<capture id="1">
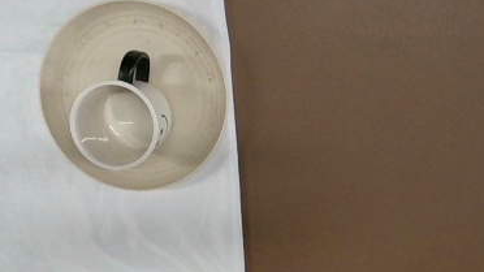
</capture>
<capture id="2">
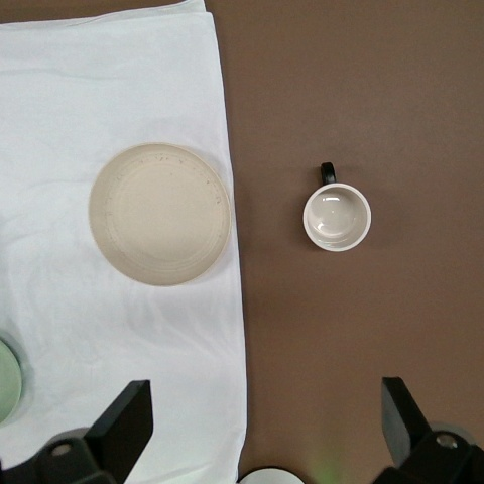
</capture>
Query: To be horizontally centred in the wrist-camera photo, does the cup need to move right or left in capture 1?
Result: right
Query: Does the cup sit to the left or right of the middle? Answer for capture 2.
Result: right
